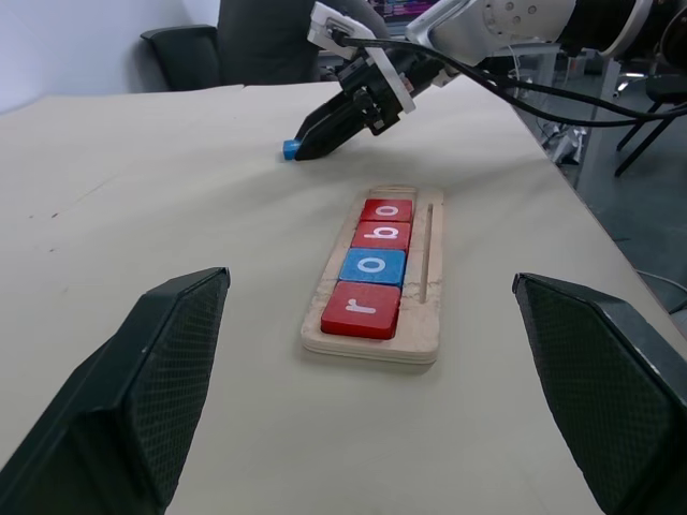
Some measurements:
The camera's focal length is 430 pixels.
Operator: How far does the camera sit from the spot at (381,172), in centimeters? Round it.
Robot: 36
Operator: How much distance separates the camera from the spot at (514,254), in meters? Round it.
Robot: 0.24
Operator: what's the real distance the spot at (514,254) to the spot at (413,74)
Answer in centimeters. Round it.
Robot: 18
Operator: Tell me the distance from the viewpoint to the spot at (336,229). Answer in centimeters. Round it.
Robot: 29
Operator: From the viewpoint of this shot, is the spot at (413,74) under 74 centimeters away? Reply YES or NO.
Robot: YES
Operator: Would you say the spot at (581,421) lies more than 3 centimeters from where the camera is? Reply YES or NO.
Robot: YES
